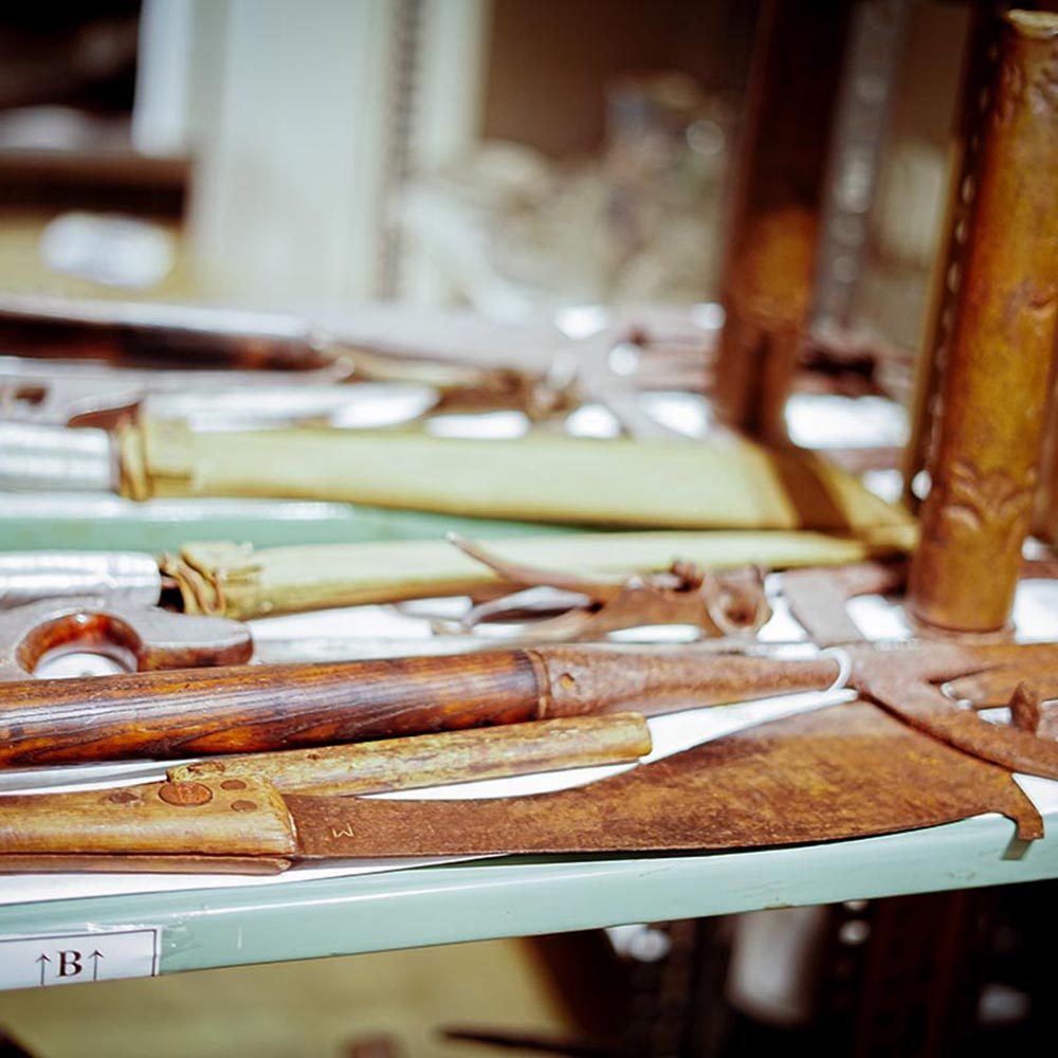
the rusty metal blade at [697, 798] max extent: 0.300 m
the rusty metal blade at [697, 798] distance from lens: 0.891 m
